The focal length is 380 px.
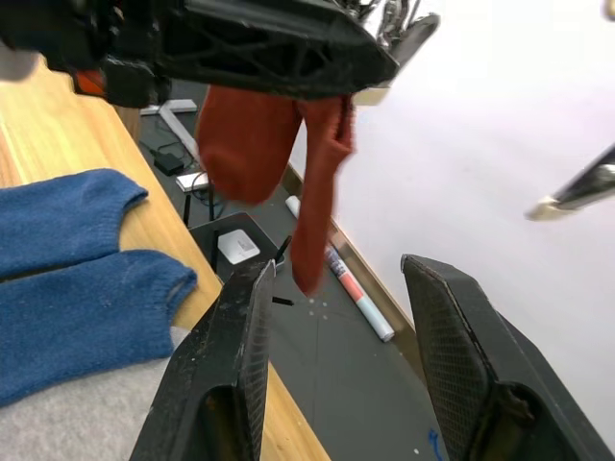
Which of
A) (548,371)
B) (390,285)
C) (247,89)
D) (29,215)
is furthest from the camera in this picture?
(390,285)

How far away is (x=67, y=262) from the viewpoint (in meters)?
0.275

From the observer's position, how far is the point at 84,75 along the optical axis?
120 millimetres

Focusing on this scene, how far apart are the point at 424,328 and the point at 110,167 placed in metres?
0.360

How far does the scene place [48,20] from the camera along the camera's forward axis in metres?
0.108

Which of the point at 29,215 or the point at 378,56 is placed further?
the point at 29,215

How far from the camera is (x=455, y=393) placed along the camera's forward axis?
70 millimetres

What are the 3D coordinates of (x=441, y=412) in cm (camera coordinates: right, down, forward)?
(2.8, 3.8, 7.7)

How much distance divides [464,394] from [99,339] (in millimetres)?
243

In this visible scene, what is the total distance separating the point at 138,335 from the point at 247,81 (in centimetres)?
20.0

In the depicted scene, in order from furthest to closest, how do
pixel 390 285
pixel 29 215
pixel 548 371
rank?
pixel 390 285, pixel 29 215, pixel 548 371

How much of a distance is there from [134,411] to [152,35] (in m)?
0.210

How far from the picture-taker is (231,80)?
12.2cm

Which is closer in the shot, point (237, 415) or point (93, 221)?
point (237, 415)

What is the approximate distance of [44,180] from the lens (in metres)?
0.328

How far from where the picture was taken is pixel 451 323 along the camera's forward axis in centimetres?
7.2

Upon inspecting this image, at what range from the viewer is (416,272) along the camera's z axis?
0.096 meters

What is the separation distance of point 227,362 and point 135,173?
34.7 cm

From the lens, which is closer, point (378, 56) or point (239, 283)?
point (239, 283)

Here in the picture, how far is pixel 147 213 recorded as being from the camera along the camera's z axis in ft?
1.087

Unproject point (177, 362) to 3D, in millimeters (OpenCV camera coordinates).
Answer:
(-23, 24, 65)

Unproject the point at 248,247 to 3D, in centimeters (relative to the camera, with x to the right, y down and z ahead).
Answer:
(-17.4, 5.6, 109.1)
